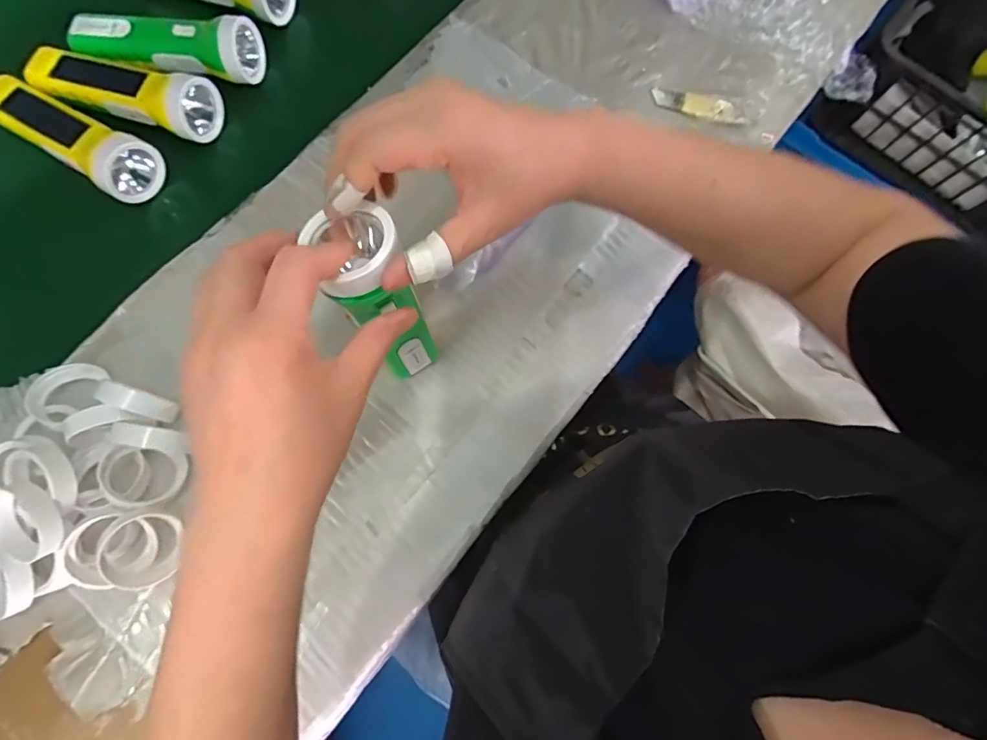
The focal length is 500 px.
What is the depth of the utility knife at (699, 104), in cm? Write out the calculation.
Edges: (650, 92), (744, 117)
Physical span across the view ≈ 9.4 cm
Span in the image = √((744 - 650)² + (117 - 92)²) = 97 px
Distance from the camera = focal length · physical span / span in the image = 500 · 9.4 / 97 = 48.5 cm
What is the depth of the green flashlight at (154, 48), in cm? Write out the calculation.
Edges: (70, 22), (266, 55)
Physical span across the view ≈ 18.3 cm
Span in the image = √((266 - 70)² + (55 - 22)²) = 199 px
Distance from the camera = focal length · physical span / span in the image = 500 · 18.3 / 199 = 46.0 cm
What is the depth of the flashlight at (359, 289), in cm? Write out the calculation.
Edges: (323, 210), (403, 378)
Physical span across the view ≈ 12.6 cm
Span in the image = √((403 - 323)² + (378 - 210)²) = 186 px
Distance from the camera = focal length · physical span / span in the image = 500 · 12.6 / 186 = 33.9 cm
